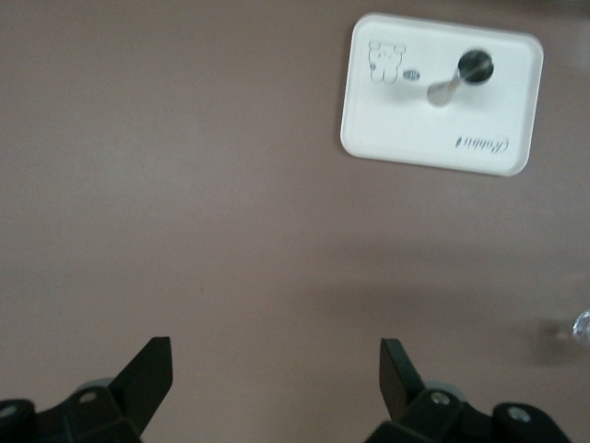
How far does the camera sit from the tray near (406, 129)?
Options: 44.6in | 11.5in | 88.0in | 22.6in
22.6in
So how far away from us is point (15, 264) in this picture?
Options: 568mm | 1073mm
568mm
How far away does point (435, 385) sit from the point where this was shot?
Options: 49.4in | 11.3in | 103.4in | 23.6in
23.6in
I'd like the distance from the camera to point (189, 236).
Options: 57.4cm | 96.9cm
57.4cm
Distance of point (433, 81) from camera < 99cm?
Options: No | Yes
Yes
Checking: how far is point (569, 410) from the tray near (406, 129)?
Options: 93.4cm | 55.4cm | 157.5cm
55.4cm
